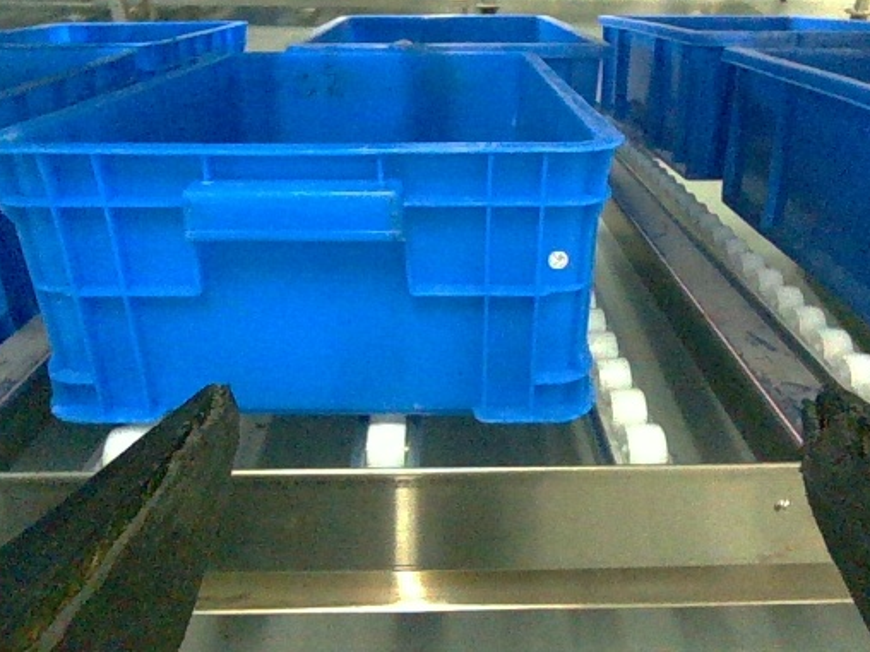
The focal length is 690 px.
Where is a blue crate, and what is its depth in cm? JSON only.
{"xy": [331, 225], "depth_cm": 32.5}
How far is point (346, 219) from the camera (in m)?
0.32
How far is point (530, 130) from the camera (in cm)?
63.8
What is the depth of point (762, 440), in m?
0.39
